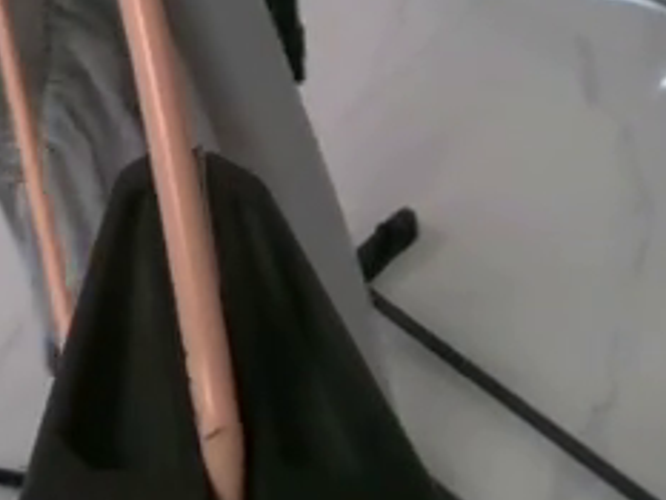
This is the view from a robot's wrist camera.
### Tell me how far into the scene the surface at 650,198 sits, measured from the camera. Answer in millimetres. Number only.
1363

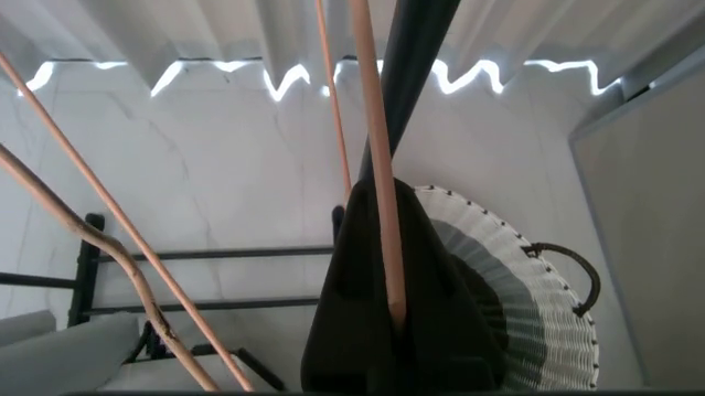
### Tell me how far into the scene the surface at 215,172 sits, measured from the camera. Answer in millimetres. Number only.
1125

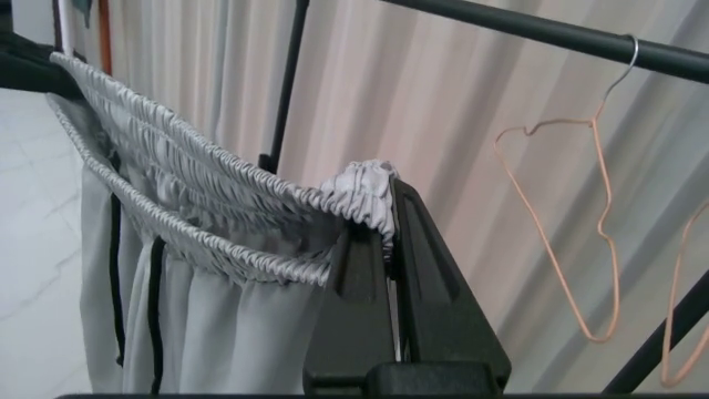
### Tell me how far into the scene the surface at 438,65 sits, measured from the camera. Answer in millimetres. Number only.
1263

